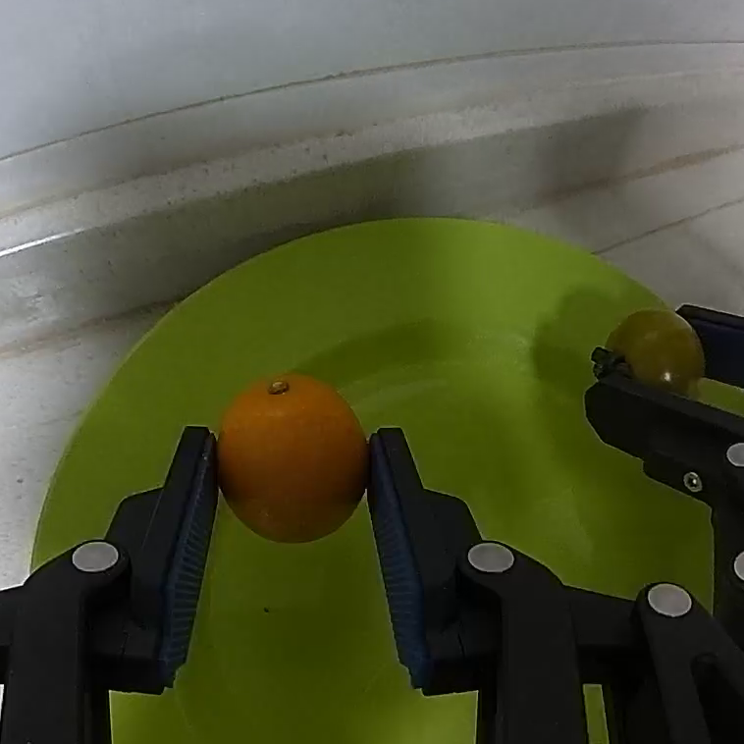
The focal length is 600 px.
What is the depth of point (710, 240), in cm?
21.8
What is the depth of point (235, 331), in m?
0.166
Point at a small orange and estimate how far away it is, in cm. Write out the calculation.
Location: (290, 442)
Endpoints: (292, 374), (292, 542)
Span in pixels = 542 − 374 = 168 px
Physical span ≈ 3.2 cm
Depth = focal length × physical span ÷ span in pixels = 600 × 3.2 ÷ 168 = 11.4 cm
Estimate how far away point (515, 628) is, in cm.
6.1
